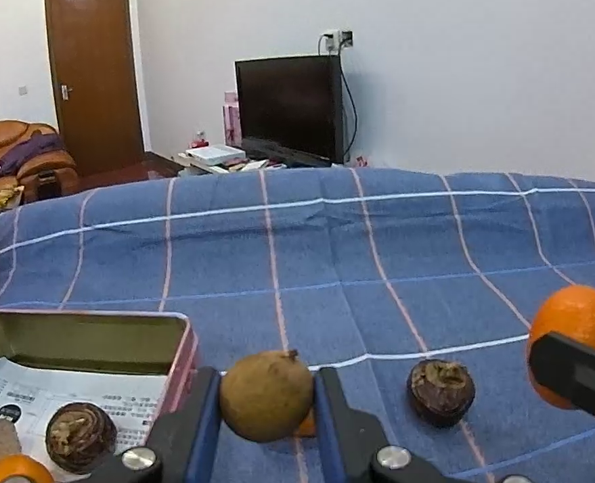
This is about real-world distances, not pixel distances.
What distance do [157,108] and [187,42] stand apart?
106.7 centimetres

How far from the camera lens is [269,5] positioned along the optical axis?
75.25 inches

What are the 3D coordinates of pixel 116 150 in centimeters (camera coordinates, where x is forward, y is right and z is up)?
(395.1, -186.6, 97.9)

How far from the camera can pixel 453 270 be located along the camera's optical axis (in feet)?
1.126

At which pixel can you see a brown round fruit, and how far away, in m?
(267, 396), 0.101 m

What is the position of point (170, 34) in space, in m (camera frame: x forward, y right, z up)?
(3.040, -1.022, 1.751)

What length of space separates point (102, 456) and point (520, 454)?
20.5cm

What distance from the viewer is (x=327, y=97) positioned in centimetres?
156.4

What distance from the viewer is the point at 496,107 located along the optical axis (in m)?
1.136

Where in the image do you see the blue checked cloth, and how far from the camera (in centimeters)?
[413, 253], 35.7 centimeters

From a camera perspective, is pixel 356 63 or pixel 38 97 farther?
pixel 38 97

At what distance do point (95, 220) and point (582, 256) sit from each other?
1.622 feet

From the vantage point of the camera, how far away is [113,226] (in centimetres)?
35.8

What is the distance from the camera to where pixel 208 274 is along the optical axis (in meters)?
0.336

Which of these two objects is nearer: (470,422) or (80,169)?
(470,422)

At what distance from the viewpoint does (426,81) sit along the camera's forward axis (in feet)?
4.366

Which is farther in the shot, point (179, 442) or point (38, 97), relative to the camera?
point (38, 97)

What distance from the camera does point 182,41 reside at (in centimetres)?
286.9

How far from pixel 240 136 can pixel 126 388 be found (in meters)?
2.186

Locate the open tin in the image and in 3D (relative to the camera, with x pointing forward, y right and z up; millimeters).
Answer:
[89, 330], at (213, -119, -50)
